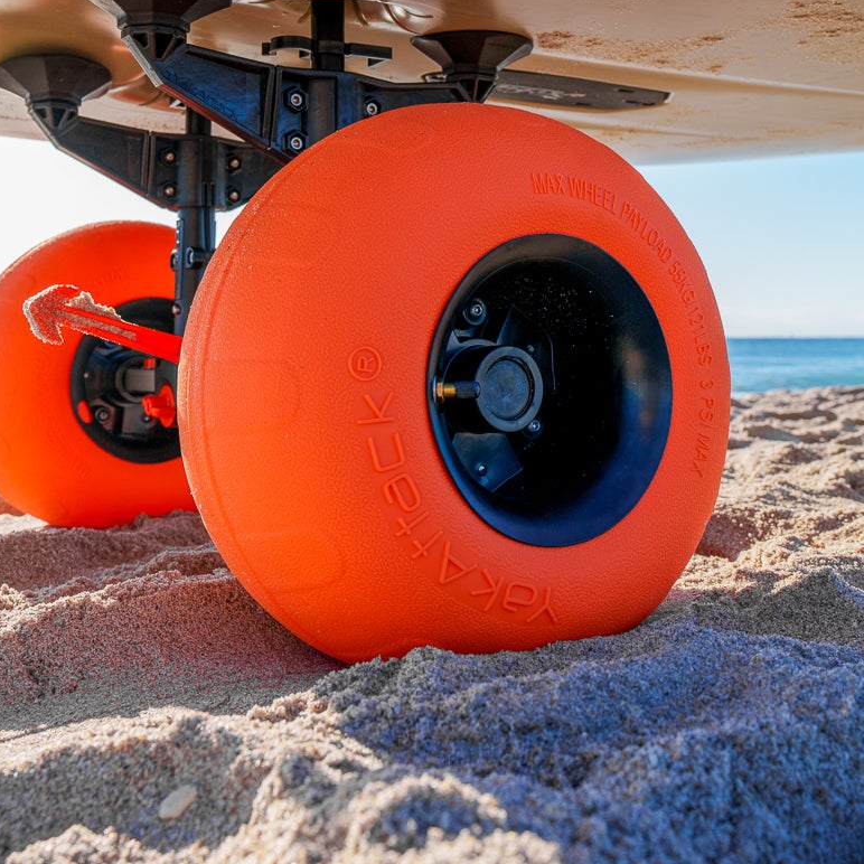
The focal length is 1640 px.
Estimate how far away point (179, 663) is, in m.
0.87
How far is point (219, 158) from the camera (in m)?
1.26
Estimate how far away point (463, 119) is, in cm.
87.3
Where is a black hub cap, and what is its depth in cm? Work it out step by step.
Location: (550, 390)
Edge pixels: (543, 235), (556, 544)
Apparent span = √((556 − 543)² + (544 − 235)²) = 309 px
Physical span ≈ 16.9 cm
Distance = focal length × physical span ÷ apparent span = 1640 × 16.9 ÷ 309 = 89.7 cm
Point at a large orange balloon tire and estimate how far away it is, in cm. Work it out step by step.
Location: (413, 449)
Edge pixels: (346, 659), (556, 122)
Apparent span = √((556 − 346)² + (659 − 122)²) = 577 px
Physical span ≈ 29.4 cm
Distance = focal length × physical span ÷ apparent span = 1640 × 29.4 ÷ 577 = 83.6 cm
